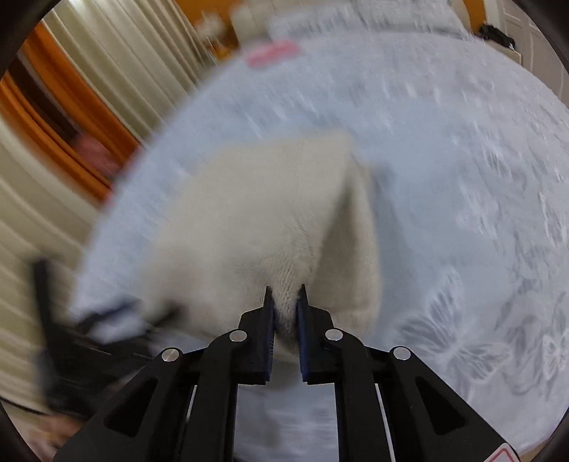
The distance from the camera to point (411, 75) is 0.351 m.
Point (336, 296) appears at a camera distance of 0.188 m.
The estimated distance from point (455, 140) to point (370, 259) is 0.241 m.
Measured from the camera, the farther of point (370, 259) and point (455, 140) is point (455, 140).
